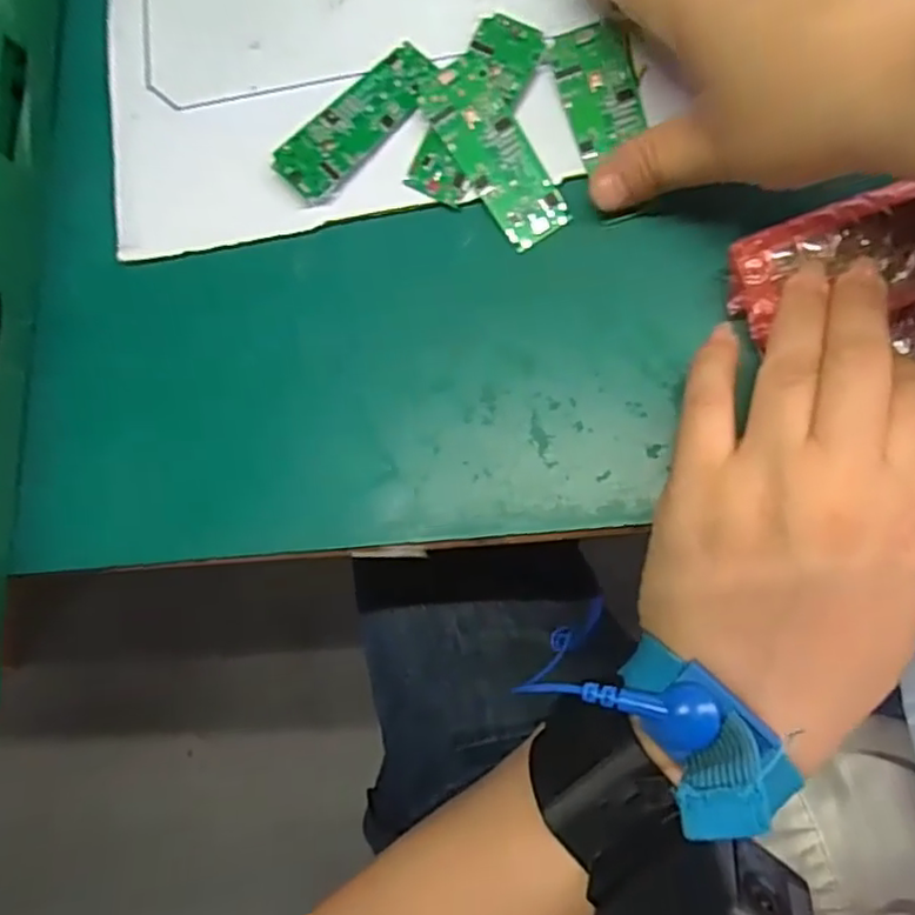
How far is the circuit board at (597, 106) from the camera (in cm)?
27.7
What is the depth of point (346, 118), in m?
0.28
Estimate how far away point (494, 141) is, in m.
0.28
